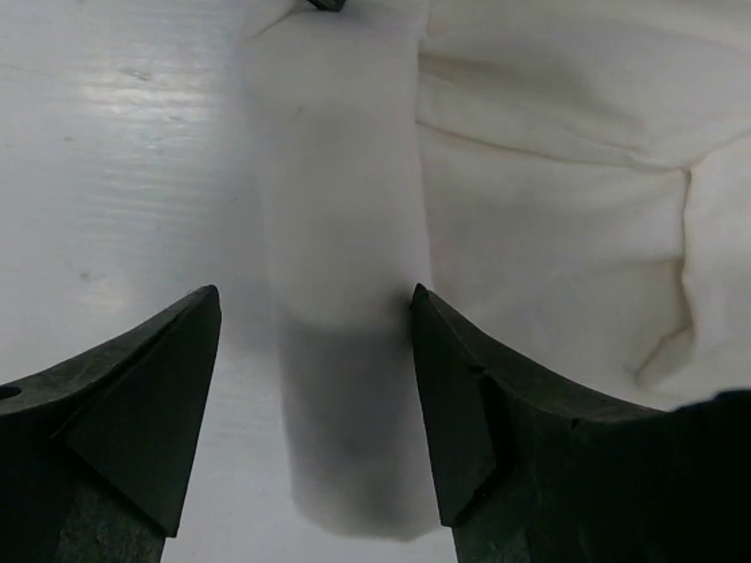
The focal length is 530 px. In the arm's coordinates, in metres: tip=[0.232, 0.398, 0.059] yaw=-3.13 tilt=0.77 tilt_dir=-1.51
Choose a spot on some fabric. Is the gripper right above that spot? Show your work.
Fabric: pixel (513, 126)
Going straight down, the gripper lands at: (319, 287)
Error right in the image ≈ 0.066 m
Error up in the image ≈ 0.052 m
Image right, in the arm's axes = (cos(yaw), sin(yaw)) = (cos(-3.13), sin(-3.13)) = (-1.000, -0.012)
Image up, in the arm's axes = (-sin(yaw), cos(yaw)) = (0.012, -1.000)
Move = error right × image right + error up × image up = 0.066 × (-1.000, -0.012) + 0.052 × (0.012, -1.000) = (-0.065, -0.053) m
Target = tip + move = (0.232, 0.398) + (-0.065, -0.053) = (0.167, 0.345) m
Length of the move = √((-0.065)² + (-0.053)²) = 0.084 m
Lined up (within 0.02 m)? 0.084 ≥ 0.02, so no
